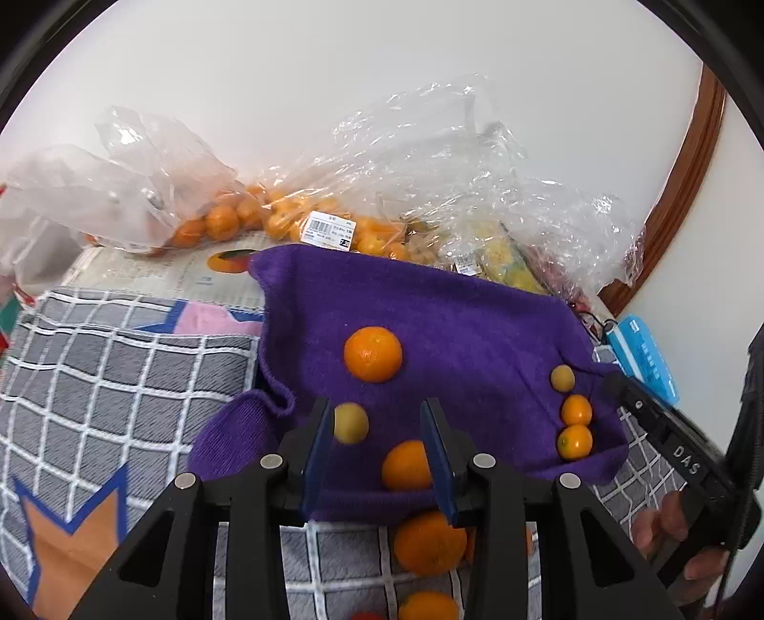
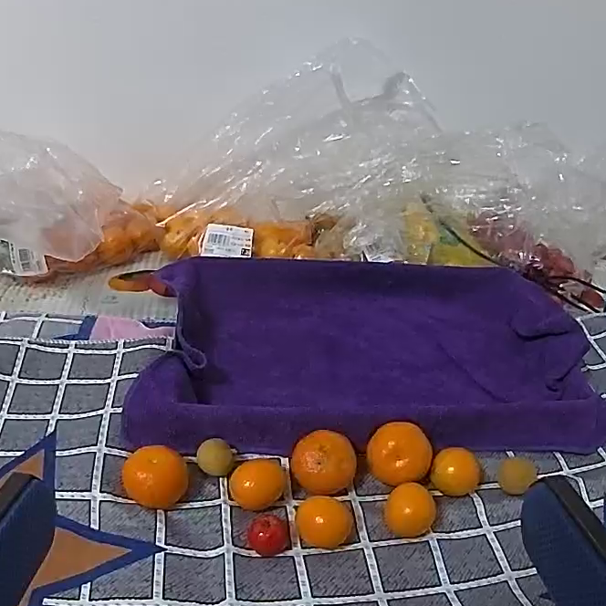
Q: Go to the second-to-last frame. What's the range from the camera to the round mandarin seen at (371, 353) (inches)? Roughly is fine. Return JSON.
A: {"result_in": 8}
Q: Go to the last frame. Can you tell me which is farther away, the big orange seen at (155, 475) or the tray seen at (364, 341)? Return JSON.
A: {"result": "tray"}
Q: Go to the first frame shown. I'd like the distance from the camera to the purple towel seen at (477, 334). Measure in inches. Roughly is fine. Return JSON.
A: {"result_in": 11}
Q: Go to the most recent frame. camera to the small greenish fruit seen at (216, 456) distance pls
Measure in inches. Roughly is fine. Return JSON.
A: {"result_in": 14}
